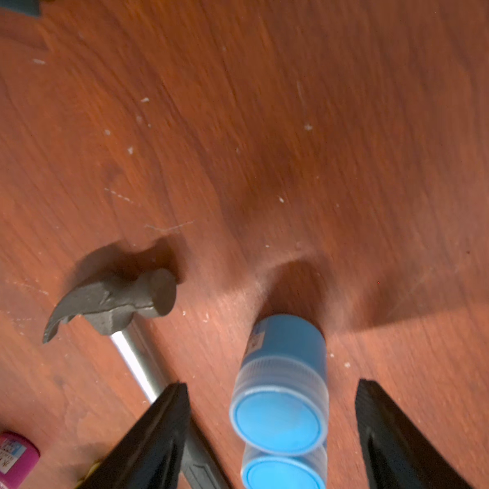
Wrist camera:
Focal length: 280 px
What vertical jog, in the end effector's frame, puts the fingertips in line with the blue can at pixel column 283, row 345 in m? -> 0.015m up
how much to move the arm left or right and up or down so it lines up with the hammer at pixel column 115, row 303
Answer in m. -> 0.060m to the left / 0.023m up
